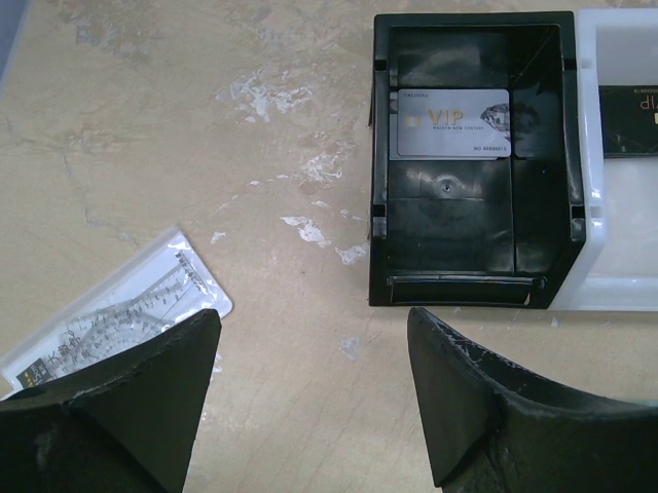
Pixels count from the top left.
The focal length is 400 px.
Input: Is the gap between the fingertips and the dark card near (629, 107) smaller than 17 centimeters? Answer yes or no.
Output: no
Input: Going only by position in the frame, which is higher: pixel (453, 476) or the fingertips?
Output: the fingertips
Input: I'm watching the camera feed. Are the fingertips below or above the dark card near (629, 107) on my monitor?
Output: below
